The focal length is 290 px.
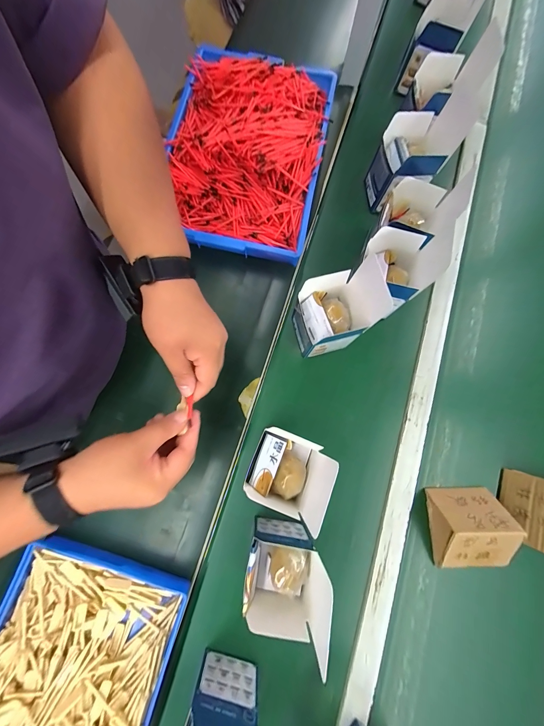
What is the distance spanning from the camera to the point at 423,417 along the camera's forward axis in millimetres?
503

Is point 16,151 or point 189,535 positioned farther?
point 189,535

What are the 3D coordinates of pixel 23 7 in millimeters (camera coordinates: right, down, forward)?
(-165, -236, 190)

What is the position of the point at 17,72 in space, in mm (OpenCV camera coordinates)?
(-170, -194, 190)

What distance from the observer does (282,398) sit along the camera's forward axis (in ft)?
1.81

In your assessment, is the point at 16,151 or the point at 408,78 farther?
the point at 408,78

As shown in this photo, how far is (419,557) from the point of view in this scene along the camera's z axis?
0.46 meters

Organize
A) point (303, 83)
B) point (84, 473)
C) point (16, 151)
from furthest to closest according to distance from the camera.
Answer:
point (303, 83)
point (84, 473)
point (16, 151)

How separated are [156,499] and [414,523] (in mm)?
418

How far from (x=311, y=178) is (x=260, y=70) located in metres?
0.22

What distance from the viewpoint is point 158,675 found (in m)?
0.39

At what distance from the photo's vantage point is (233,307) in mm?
514

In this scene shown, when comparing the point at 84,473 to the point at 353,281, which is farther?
the point at 353,281

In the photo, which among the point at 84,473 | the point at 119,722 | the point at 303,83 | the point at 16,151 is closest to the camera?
the point at 16,151

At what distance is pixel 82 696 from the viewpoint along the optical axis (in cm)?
36.4

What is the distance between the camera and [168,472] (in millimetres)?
286

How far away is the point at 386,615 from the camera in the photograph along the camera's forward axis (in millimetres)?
440

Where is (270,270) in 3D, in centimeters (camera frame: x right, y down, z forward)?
(-0.3, -18.2, 56.7)

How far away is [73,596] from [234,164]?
712 mm

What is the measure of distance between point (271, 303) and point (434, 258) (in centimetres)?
26.9

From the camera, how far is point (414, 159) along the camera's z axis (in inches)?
18.77

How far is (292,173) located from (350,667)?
0.78 metres

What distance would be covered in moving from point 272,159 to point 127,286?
365mm
